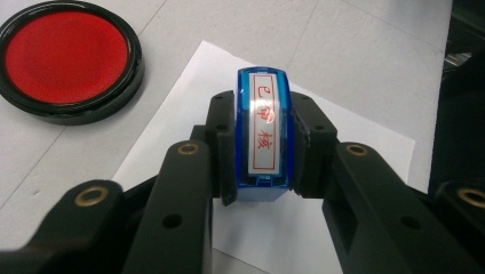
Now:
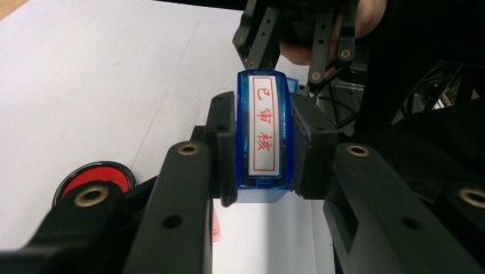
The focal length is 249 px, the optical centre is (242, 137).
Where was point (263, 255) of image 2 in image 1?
[315, 230]
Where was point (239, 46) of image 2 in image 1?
moved
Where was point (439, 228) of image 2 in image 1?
on the gripper
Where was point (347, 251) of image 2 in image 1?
on the gripper
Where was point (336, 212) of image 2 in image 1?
on the gripper
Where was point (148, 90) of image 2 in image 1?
out of view
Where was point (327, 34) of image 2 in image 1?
out of view
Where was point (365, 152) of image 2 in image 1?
on the gripper
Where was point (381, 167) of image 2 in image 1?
on the gripper
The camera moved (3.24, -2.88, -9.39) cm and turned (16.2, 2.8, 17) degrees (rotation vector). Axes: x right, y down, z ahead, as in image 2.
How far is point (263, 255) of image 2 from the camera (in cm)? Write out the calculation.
Match in image 1: (315, 230)
Lens distortion: small
Corrected for the turn = (315, 230) rotated by (-16.2, -2.8, -17) degrees = (350, 289)
Shift in x = 350 − 263 = 87 px
Pixels from centre = 350 − 242 = 108 px
Depth = (focal length × move right − pixels from centre × move ahead) ÷ shift = (249 × 3.24 − 108 × (-9.39)) ÷ 87 = (806.76 − (-1014.12)) ÷ 87 = 1820.88 ÷ 87 = 20.9 cm
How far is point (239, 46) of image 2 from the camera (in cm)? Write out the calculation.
Match in image 1: it moved, so can't triangulate
Depth by eye ≈ 17.2 cm
